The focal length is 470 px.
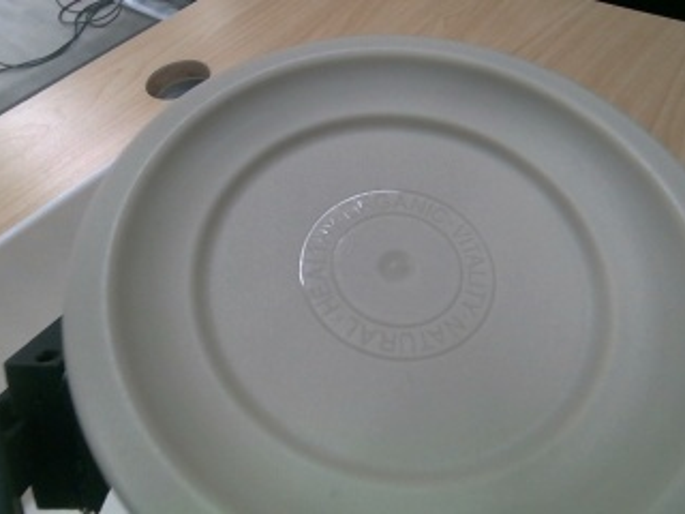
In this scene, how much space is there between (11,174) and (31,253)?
8.02 inches

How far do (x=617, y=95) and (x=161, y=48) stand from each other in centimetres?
33.8

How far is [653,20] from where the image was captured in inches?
13.28

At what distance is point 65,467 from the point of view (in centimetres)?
6.4

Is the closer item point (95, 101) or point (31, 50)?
point (95, 101)

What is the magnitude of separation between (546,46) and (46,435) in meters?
0.37

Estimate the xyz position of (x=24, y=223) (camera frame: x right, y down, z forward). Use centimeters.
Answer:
(-9.8, -1.0, 14.0)

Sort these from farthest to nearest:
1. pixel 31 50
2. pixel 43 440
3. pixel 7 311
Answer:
pixel 31 50 → pixel 7 311 → pixel 43 440

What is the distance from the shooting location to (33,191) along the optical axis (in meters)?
0.29

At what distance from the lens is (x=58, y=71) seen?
1.58m

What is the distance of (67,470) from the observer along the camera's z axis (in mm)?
64

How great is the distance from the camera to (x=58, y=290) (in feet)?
0.52

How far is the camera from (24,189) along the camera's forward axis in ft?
0.95

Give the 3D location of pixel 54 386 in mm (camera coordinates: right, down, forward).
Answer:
(-40, 18, 63)

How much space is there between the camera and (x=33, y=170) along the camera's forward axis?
0.984 feet

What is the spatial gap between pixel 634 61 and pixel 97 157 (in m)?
0.36
